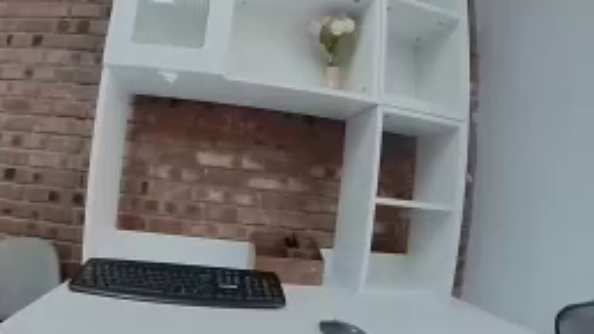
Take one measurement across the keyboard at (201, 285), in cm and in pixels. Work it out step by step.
Real span ~ 43.3 cm
Endpoints: (77, 275), (281, 292)
Span in pixels = sqrt((281 - 77)**2 + (292 - 275)**2) = 205 px
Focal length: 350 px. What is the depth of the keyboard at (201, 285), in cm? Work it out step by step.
Depth = focal length * real span / span in pixels = 350 * 43.3 / 205 = 73.9 cm
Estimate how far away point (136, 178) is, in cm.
109.9
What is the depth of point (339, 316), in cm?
68.0
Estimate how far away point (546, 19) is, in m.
0.936
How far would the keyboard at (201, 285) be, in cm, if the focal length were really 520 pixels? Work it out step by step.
Depth = focal length * real span / span in pixels = 520 * 43.3 / 205 = 109.8 cm
